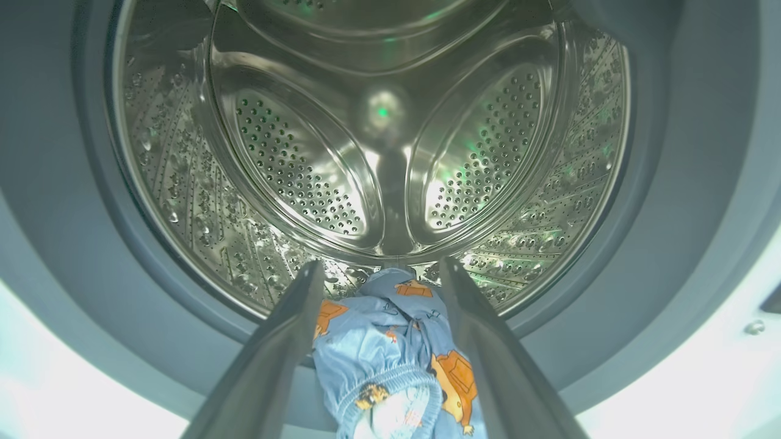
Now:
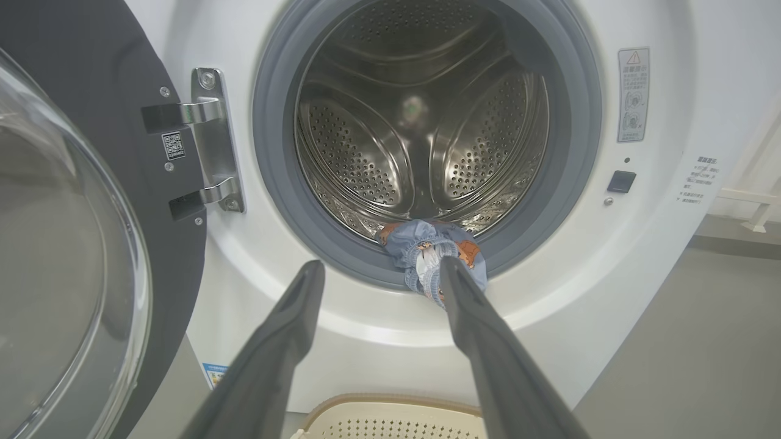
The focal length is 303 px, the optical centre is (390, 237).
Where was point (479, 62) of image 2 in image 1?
[479, 47]
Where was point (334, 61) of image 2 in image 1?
[268, 33]
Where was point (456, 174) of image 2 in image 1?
[441, 200]
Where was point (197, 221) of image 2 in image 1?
out of view
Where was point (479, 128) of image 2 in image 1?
[474, 141]
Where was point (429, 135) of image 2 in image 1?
[406, 148]
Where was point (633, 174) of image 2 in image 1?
out of view
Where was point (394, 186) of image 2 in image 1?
[358, 213]
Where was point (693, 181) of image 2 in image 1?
out of view
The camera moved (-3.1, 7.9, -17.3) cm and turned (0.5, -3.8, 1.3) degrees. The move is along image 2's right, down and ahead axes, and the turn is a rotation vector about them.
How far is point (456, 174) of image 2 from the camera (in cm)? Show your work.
Same point in image 1: (441, 200)
Lens distortion: small
With the camera's turn undone = (441, 200) rotated by (-0.5, 3.8, -1.3) degrees = (461, 201)
Shift in y = 201 - 174 = 27 px
Pixels from centre = 201 - 237 = -36 px
Depth = (focal length · move down - pixels from centre · move ahead) / shift = (303 · 7.9 - (-36) · (-17.3)) / 27 = (2393.7 - 622.8) / 27 = 1770.9 / 27 = 65.6 cm
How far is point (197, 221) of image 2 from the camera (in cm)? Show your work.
Same point in image 1: out of view, so can't triangulate
Depth ≈ 27.7 cm
